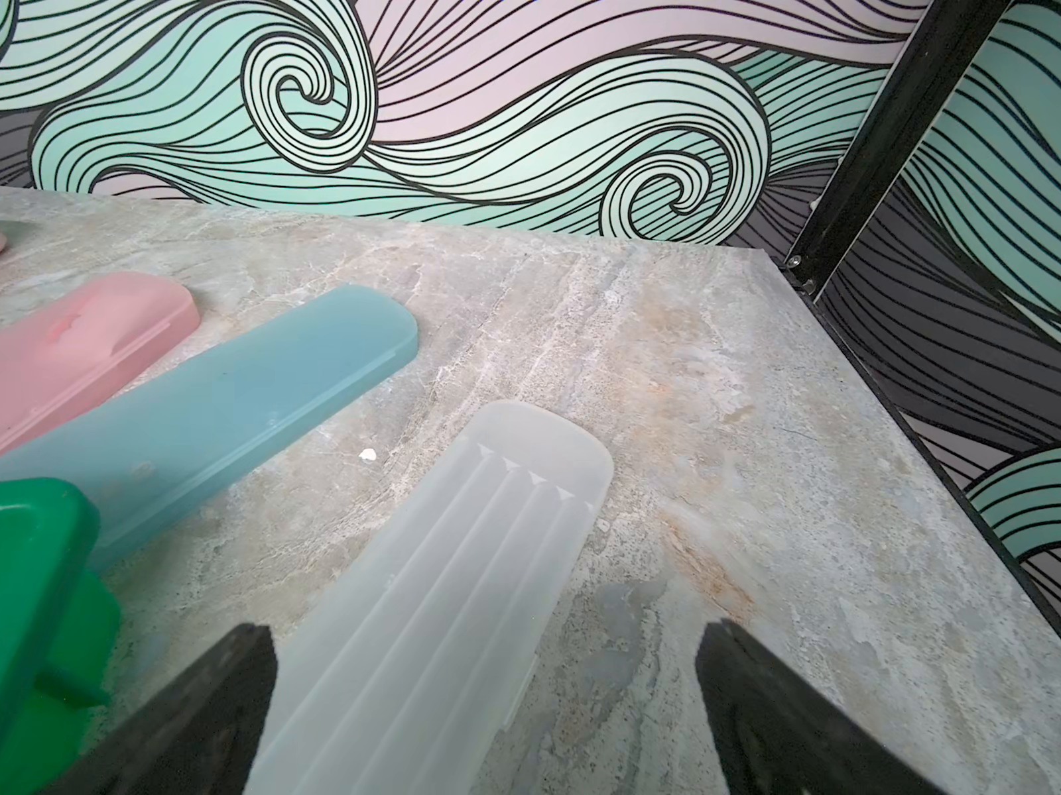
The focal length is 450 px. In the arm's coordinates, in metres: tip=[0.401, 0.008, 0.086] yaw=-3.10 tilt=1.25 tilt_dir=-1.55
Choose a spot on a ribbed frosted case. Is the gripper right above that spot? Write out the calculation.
Ribbed frosted case: pixel (449, 585)
Going straight down, the gripper lands at: (457, 731)
Error right in the picture ≈ -0.004 m
Error up in the picture ≈ 0.046 m
Picture right, in the arm's axes = (cos(yaw), sin(yaw)) = (cos(-3.10), sin(-3.10)) = (-0.999, -0.042)
Picture up, in the arm's axes = (-sin(yaw), cos(yaw)) = (0.042, -0.999)
Move = error right × picture right + error up × picture up = -0.004 × (-0.999, -0.042) + 0.046 × (0.042, -0.999) = (0.006, -0.046) m
New position = tip + move = (0.401, 0.008) + (0.006, -0.046) = (0.407, -0.038) m
Length of the move = √(0.006² + (-0.046)²) = 0.046 m
Lined up (within 0.02 m)? 0.046 ≥ 0.02, so no
